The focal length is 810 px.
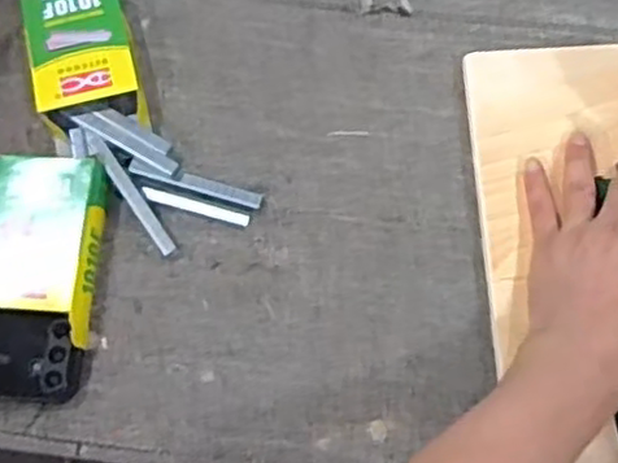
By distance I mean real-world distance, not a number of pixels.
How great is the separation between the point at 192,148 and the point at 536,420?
1.029ft

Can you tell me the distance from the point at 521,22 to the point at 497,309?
23.8 cm

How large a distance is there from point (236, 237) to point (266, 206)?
32 millimetres

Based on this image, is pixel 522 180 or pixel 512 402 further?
pixel 522 180

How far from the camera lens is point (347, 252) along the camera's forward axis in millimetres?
575

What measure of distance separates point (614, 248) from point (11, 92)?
1.507 feet

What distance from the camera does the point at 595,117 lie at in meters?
0.596

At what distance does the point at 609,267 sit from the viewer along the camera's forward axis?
1.647 ft

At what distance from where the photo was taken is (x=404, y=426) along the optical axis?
1.755 ft

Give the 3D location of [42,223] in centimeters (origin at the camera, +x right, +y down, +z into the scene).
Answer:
(-18.7, -0.6, 56.9)

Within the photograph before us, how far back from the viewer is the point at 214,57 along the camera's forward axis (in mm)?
632

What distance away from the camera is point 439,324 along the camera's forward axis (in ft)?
1.820

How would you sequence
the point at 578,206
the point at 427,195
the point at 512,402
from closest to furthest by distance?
the point at 512,402, the point at 578,206, the point at 427,195

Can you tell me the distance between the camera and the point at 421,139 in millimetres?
608

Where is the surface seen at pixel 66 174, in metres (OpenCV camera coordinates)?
(-0.175, -0.042, 0.584)

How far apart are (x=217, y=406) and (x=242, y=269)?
0.095 meters

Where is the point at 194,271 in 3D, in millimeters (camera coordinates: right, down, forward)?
(-81, 28, 575)

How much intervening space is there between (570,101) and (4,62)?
444 millimetres

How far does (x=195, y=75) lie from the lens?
62.7 cm

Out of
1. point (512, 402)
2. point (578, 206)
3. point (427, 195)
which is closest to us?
point (512, 402)

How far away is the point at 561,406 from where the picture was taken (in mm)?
454

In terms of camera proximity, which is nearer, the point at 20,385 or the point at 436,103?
the point at 20,385
